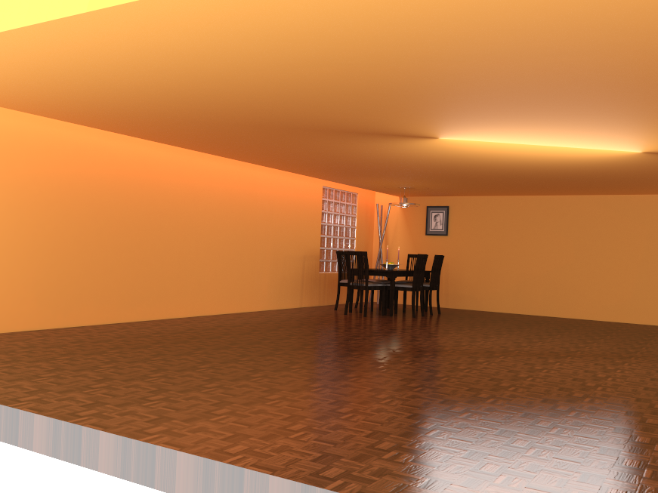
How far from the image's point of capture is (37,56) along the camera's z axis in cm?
345

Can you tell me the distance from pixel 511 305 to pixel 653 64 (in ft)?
22.7

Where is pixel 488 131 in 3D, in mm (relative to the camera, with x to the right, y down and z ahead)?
(1187, -855, 5050)

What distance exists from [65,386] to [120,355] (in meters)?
1.08

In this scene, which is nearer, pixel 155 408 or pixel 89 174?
pixel 155 408

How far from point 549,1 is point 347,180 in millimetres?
6195

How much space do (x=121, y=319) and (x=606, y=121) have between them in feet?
14.9

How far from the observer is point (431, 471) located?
7.76ft

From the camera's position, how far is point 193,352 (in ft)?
15.7

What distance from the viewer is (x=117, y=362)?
4.25 m

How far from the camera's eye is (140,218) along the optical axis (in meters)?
6.57

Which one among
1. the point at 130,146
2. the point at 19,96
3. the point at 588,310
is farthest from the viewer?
the point at 588,310

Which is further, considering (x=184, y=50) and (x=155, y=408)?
(x=184, y=50)

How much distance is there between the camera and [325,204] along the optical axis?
9.67 m

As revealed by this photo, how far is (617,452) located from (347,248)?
7.62 m

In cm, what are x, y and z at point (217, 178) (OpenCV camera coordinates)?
(-126, -77, 757)

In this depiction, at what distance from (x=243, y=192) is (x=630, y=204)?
16.9 ft

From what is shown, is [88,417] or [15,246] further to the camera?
[15,246]

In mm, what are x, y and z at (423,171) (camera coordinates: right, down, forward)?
(1043, -835, 7467)

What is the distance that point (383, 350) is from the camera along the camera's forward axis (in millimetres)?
5340

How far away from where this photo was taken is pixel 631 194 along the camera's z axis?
903 cm

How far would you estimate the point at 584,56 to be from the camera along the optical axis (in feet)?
10.3

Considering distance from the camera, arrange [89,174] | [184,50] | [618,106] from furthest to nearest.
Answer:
[89,174], [618,106], [184,50]
